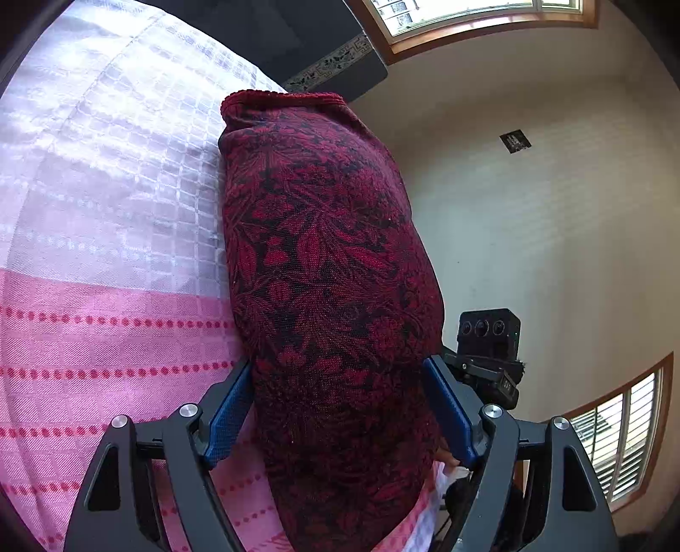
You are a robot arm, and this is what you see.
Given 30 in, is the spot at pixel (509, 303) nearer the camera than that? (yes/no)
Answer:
no
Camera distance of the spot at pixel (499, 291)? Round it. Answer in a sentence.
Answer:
The spot at pixel (499, 291) lies at roughly 54 in from the camera.
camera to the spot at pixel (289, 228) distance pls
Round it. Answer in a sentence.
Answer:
The camera sees the spot at pixel (289, 228) at a depth of 4 in.
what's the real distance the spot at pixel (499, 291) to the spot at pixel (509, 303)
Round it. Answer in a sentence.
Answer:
Measured in 3D, the distance from the spot at pixel (499, 291) to the spot at pixel (509, 303) is 4 in.
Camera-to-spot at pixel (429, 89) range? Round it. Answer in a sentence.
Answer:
Judging by eye, the spot at pixel (429, 89) is 49 in from the camera.
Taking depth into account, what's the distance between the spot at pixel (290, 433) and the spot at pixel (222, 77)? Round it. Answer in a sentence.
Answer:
The 3D distance between the spot at pixel (290, 433) and the spot at pixel (222, 77) comes to 11 in.
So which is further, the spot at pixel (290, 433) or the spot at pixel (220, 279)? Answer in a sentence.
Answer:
Depth comparison of the spot at pixel (290, 433) and the spot at pixel (220, 279): the farther is the spot at pixel (220, 279).
